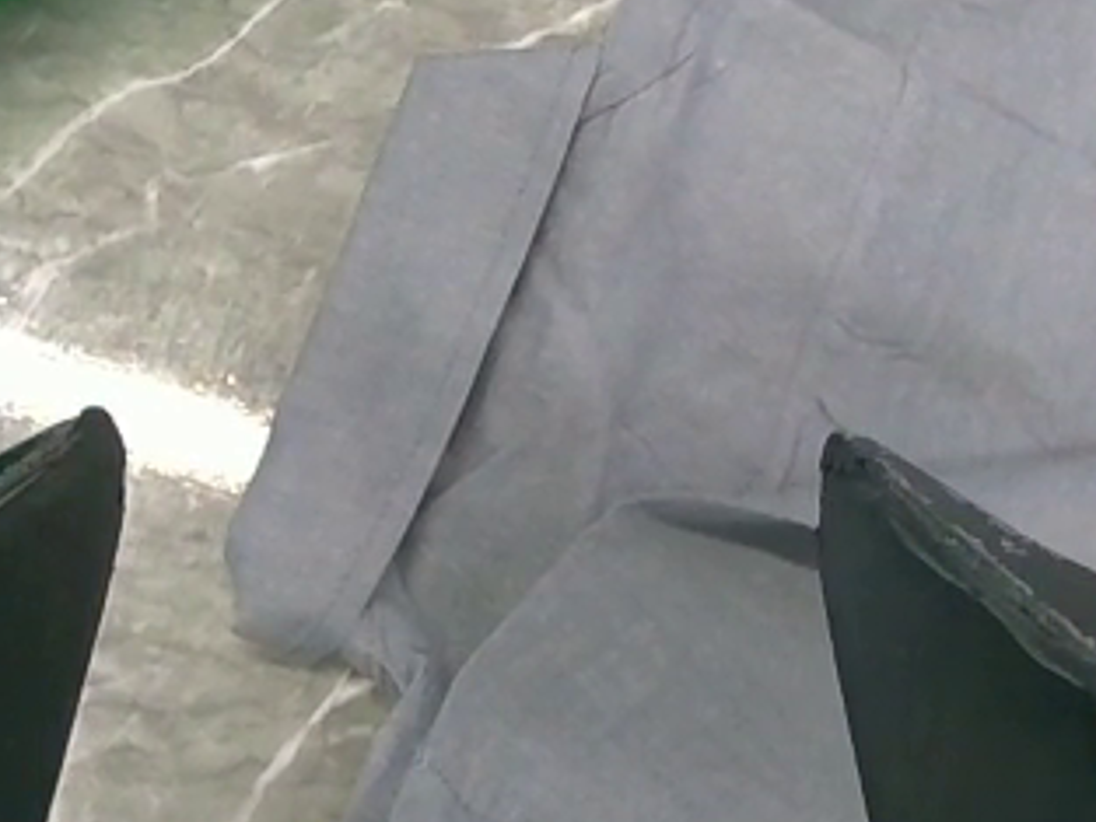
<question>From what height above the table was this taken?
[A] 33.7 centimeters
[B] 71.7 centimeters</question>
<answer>[A] 33.7 centimeters</answer>
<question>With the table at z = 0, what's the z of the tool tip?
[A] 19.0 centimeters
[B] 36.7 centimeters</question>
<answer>[A] 19.0 centimeters</answer>
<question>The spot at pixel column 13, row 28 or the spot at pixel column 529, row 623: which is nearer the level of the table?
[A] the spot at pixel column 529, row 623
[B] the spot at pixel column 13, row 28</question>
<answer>[B] the spot at pixel column 13, row 28</answer>
